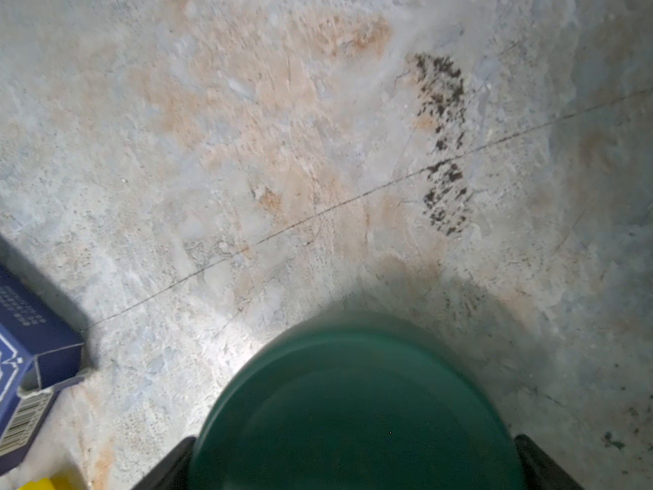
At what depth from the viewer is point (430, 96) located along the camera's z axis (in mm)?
110

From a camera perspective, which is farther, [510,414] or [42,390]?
[42,390]

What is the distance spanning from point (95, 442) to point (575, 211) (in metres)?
0.189

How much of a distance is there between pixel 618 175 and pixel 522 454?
0.263 feet

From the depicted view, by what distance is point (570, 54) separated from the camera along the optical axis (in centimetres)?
10.1

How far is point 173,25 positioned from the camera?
13.6cm

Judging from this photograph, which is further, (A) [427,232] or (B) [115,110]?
(B) [115,110]

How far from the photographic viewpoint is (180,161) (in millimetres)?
132

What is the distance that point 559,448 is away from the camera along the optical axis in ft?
0.311

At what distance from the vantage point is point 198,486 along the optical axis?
0.078 meters

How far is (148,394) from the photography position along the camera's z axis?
13.0 cm

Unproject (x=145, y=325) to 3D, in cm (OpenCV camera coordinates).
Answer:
(-6.8, 2.9, 13.2)

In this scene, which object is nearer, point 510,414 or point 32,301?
point 510,414

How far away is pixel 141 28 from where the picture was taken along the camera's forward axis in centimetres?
13.9

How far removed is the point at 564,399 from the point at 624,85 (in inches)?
3.53

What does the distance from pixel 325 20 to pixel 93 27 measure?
96 mm

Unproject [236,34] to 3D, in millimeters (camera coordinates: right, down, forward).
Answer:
(-32, -71, 129)

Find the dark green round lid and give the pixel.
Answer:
(354, 422)
